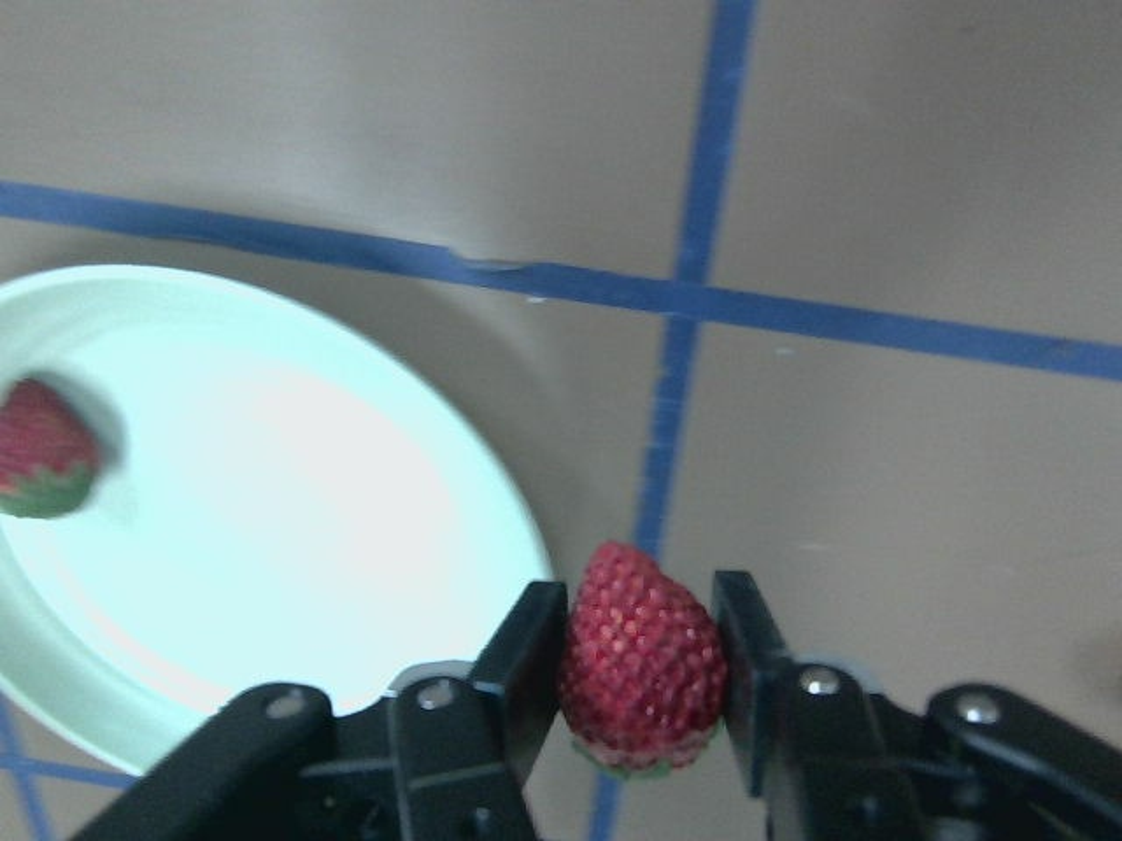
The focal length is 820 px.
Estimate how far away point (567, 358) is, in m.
0.222
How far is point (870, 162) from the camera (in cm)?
19.8
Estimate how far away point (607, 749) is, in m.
0.132
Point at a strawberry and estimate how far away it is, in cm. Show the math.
Location: (640, 657)
Edges: (629, 773), (660, 569)
Size in pixels = √((660 - 629)² + (773 - 569)²) = 206 px
Physical size ≈ 3.3 cm
Depth = focal length × physical size / size in pixels = 820 × 3.3 / 206 = 13.1 cm
